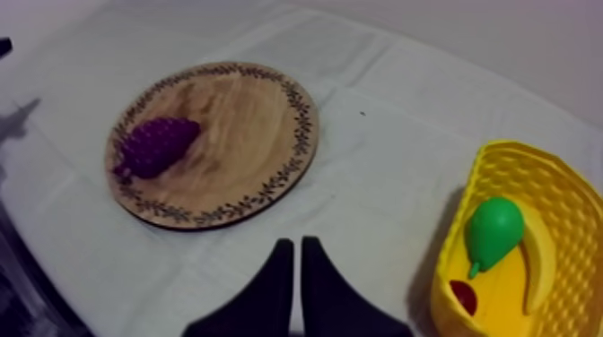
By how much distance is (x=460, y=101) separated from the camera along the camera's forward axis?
52.2 cm

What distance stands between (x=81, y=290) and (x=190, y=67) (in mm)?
403

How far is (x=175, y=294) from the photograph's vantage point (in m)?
0.333

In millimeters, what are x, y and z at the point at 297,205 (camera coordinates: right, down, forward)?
(-16, 41, 403)

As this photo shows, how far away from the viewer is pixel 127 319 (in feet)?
1.024

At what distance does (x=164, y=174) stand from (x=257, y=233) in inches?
5.91

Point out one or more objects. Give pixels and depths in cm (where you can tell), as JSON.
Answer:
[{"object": "yellow banana", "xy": [540, 261], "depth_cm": 32.4}, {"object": "green pear", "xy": [493, 228], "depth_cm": 32.7}, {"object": "small red fruit", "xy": [461, 295]}]

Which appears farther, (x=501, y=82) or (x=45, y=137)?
(x=501, y=82)

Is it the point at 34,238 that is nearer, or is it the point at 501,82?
the point at 34,238

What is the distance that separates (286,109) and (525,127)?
0.388m

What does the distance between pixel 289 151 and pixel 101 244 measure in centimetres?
26.6

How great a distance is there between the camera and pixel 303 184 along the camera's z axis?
0.421m

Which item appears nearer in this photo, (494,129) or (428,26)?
(494,129)

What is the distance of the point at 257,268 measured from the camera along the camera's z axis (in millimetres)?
356

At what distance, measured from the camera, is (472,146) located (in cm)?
46.5

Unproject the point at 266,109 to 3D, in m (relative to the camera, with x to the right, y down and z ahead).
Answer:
(-0.065, -0.086, 0.492)

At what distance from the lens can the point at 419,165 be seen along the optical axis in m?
0.442

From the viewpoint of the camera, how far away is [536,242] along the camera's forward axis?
335mm
